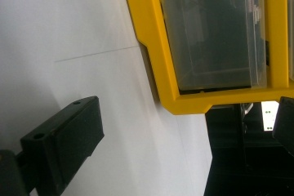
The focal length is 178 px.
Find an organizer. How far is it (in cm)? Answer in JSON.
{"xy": [212, 57], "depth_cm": 15.4}
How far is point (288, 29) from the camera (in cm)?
12.9
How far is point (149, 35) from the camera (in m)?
0.15
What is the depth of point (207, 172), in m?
0.37
